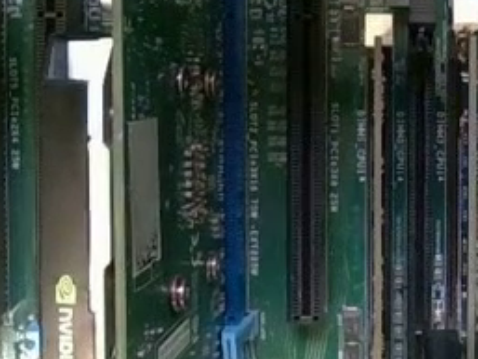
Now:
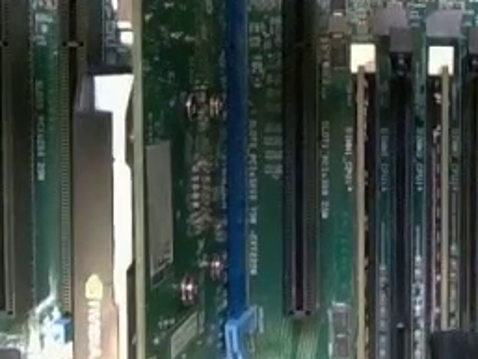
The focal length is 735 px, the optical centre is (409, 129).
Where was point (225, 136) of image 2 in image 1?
[223, 119]
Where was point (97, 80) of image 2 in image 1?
[71, 46]
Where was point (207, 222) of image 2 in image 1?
[201, 215]
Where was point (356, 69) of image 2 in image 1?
[371, 42]
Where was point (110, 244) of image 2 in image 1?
[85, 238]
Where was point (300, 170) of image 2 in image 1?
[307, 157]
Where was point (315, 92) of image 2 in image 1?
[324, 69]
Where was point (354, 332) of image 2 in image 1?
[367, 339]
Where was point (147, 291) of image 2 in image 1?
[129, 293]
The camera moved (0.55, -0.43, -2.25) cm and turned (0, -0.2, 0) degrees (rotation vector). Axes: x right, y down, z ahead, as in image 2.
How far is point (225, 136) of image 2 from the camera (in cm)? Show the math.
In image 1: (223, 119)
Lens distortion: small
Corrected for the turn = (223, 119) rotated by (0, 0.2, 0) degrees = (226, 119)
Disparity in y = 119 - 136 = -17 px
Pixels from centre = 119 - 129 = -10 px
Depth = (focal length * move down - pixels from centre * move ahead) / disparity = (735 * (-0.43) - (-10) * (-2.25)) / (-17) = (-316.05 - 22.5) / (-17) = -338.55 / (-17) = 19.9 cm
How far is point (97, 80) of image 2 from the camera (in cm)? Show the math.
In image 1: (71, 46)
Lens distortion: small
Corrected for the turn = (71, 46) rotated by (0, 0.2, 0) degrees = (74, 46)
Disparity in y = 46 - 80 = -34 px
Pixels from centre = 46 - 129 = -83 px
Depth = (focal length * move down - pixels from centre * move ahead) / disparity = (735 * (-0.43) - (-83) * (-2.25)) / (-34) = (-316.05 - 186.75) / (-34) = -502.8 / (-34) = 14.8 cm
